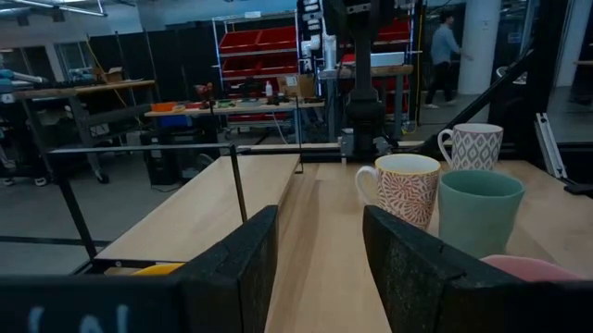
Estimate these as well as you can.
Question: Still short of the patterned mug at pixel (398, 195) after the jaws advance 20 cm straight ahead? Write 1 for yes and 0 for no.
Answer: 1

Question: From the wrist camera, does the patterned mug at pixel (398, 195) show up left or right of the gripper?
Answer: right

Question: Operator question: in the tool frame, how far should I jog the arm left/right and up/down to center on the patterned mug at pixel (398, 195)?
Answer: right 12.1 cm, down 11.1 cm

